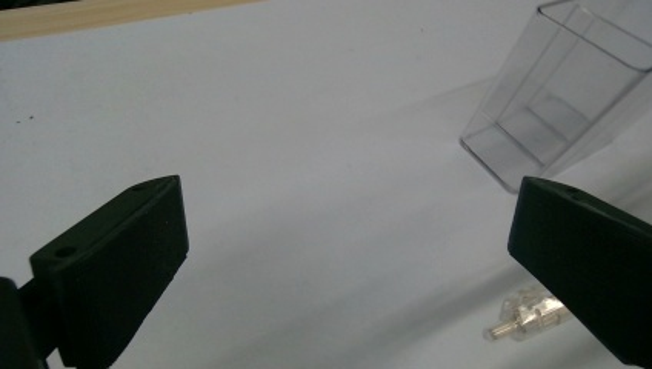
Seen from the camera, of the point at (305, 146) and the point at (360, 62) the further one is the point at (360, 62).
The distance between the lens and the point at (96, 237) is 6.2 cm.
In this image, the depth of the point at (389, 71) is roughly 30.1 cm.
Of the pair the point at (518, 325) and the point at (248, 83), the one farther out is the point at (248, 83).
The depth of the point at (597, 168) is 25.5 cm.
